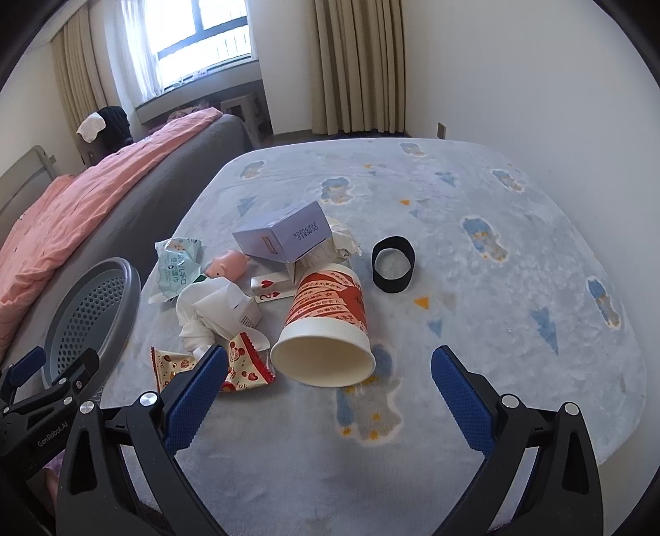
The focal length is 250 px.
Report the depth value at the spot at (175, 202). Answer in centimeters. Maybe 61.5 cm.
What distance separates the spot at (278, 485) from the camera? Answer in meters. The spot at (278, 485) sits about 0.136 m away.
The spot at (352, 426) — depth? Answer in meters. The camera is 0.166 m from the spot at (352, 426).
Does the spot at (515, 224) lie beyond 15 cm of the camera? Yes.
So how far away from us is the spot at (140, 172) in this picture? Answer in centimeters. I'd say 52.4 cm.
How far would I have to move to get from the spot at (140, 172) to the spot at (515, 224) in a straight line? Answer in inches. approx 34.3 in
